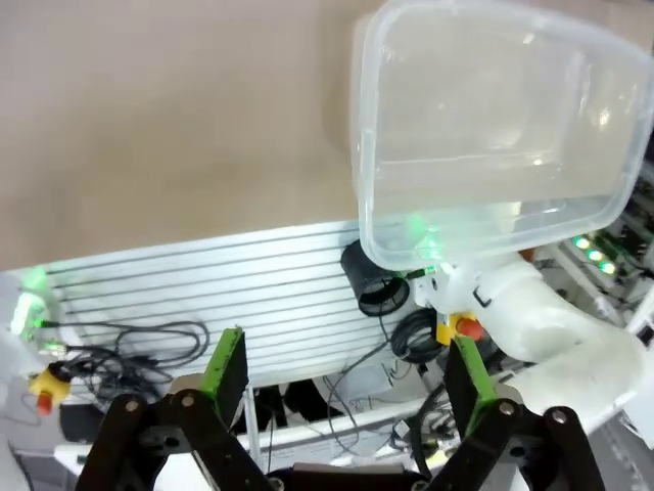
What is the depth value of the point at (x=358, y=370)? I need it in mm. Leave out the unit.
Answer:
802
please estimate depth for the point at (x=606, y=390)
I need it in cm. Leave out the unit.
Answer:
30.8
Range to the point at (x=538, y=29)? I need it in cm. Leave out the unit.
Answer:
28.9
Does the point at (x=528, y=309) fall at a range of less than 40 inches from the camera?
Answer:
yes
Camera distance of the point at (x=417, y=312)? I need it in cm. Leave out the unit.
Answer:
72.5
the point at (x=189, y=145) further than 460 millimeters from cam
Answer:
no
